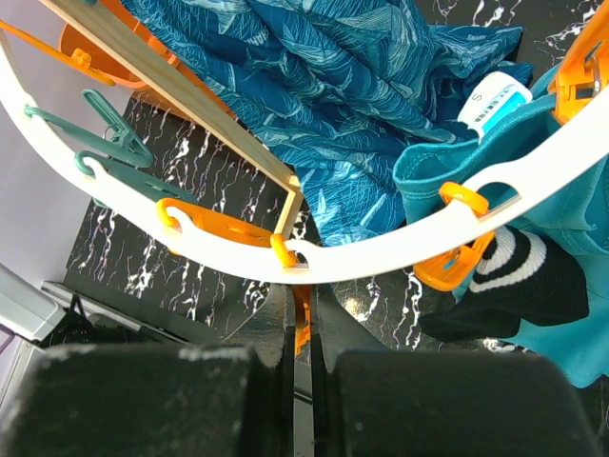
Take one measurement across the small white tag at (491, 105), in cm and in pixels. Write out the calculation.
Actual size ≈ 7.8 cm
Opposite edges: (468, 129), (516, 81)
Size in pixels = √((516 − 468)² + (129 − 81)²) = 68 px
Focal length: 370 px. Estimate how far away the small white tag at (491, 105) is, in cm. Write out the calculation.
Depth = focal length × actual size / size in pixels = 370 × 7.8 / 68 = 42.4 cm
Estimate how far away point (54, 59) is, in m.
0.730
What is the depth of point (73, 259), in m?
0.775
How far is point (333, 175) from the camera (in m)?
0.466
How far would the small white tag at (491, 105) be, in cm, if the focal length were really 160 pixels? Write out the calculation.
Depth = focal length × actual size / size in pixels = 160 × 7.8 / 68 = 18.4 cm
